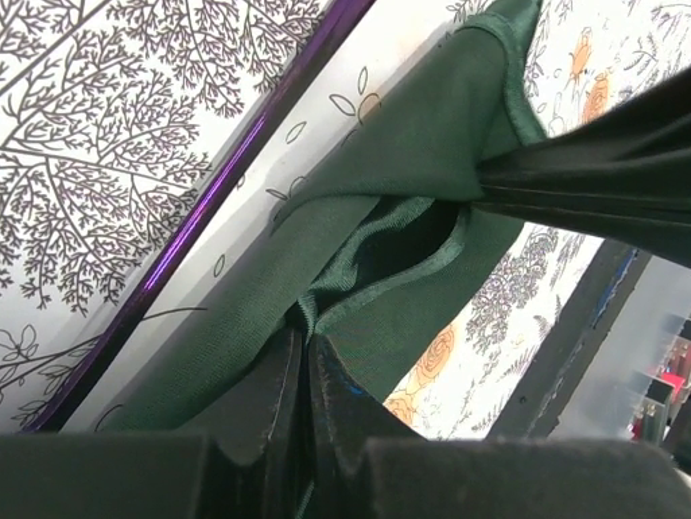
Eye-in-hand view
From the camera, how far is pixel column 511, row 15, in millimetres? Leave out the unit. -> 165
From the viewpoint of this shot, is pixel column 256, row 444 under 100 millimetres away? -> Yes
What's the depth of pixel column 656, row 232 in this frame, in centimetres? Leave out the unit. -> 12.1
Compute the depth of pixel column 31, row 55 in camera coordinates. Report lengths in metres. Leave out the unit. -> 0.085
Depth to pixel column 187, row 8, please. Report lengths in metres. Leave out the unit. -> 0.102
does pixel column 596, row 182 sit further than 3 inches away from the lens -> Yes
